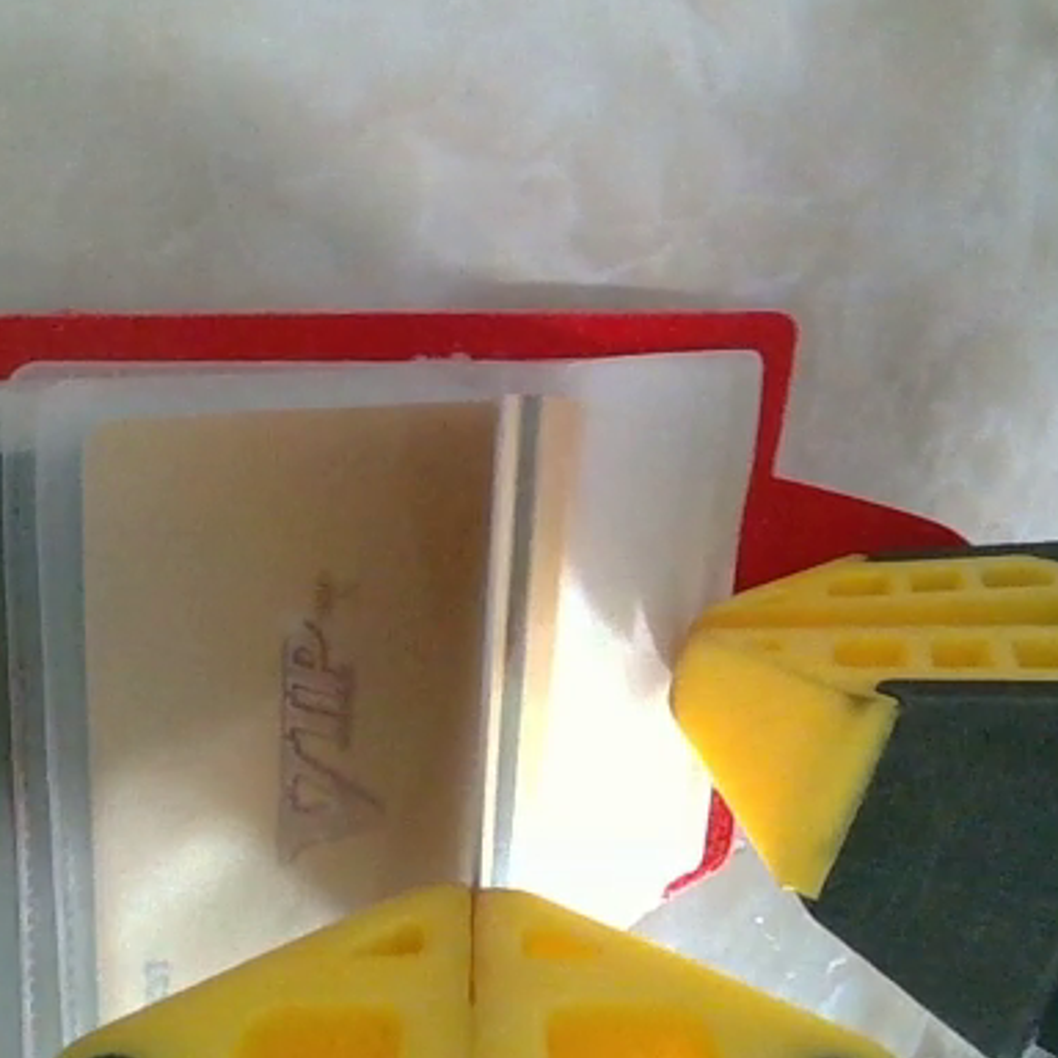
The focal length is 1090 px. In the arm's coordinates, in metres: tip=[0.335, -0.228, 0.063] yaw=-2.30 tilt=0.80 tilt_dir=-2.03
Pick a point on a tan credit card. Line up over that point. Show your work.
Tan credit card: pixel (282, 560)
Where the gripper would land: (254, 809)
Offset right in the image ~ 0.005 m
Offset up in the image ~ 0.027 m
Image right, in the arm's axes = (cos(yaw), sin(yaw)) = (cos(-2.30), sin(-2.30)) = (-0.666, -0.746)
Image up, in the arm's axes = (-sin(yaw), cos(yaw)) = (0.746, -0.666)
Move = offset right * image right + offset up * image up = 0.005 * (-0.666, -0.746) + 0.027 * (0.746, -0.666) = (0.017, -0.022) m
Goal = tip + move = (0.335, -0.228) + (0.017, -0.022) = (0.352, -0.250) m
Length of the move = sqrt(0.017**2 + (-0.022)**2) = 0.028 m
Lined up before moving (within 0.02 m)? 0.028 >= 0.02, so no
